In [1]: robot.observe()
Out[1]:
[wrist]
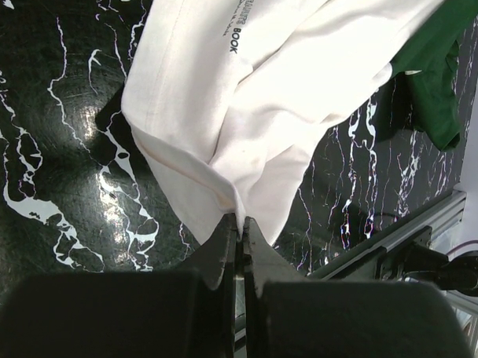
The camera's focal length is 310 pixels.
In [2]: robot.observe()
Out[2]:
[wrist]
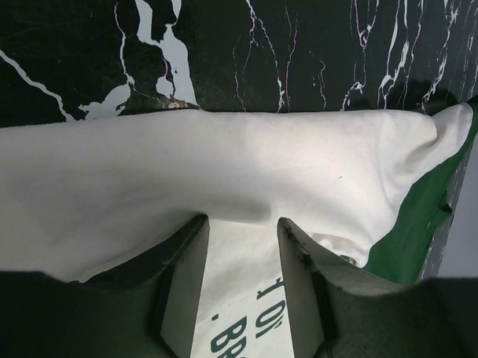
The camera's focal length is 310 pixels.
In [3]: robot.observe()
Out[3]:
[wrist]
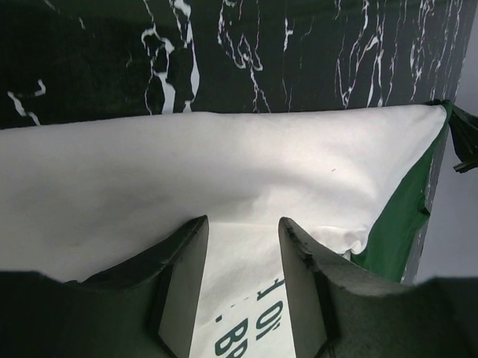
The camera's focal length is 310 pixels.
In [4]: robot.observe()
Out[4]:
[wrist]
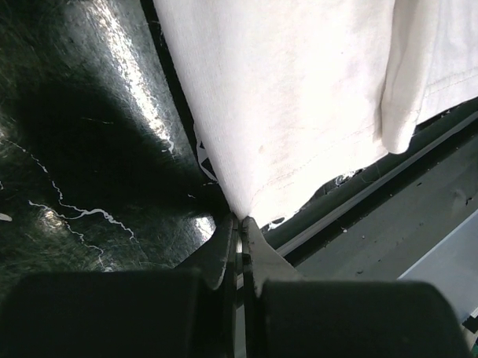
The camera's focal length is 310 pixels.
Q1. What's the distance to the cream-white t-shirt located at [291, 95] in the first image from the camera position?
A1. Roughly 267 millimetres

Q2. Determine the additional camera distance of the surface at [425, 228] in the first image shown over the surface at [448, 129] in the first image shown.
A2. Roughly 153 millimetres

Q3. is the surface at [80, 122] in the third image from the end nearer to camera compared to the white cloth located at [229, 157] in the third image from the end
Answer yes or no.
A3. Yes

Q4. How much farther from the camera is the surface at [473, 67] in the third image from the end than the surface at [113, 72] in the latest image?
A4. 294 millimetres

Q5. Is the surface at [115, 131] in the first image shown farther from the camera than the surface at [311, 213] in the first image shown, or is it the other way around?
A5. The surface at [311, 213] in the first image shown

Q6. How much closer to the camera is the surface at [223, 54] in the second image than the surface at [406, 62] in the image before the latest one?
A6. 175 millimetres

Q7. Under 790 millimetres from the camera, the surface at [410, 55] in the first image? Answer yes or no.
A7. Yes

